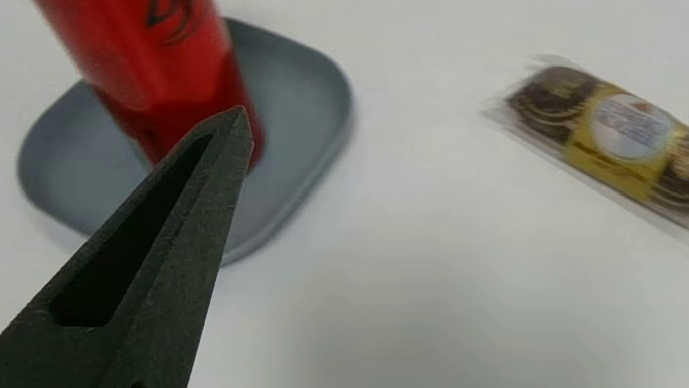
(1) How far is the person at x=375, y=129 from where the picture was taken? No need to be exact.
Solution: I don't see a person.
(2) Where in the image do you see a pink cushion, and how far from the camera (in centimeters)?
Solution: I can't spot any pink cushion.
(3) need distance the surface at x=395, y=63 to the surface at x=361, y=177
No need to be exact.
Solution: Around 8 centimeters, point to point.
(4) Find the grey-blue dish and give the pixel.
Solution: x=295, y=102
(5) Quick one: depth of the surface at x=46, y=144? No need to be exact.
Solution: About 33 centimeters.
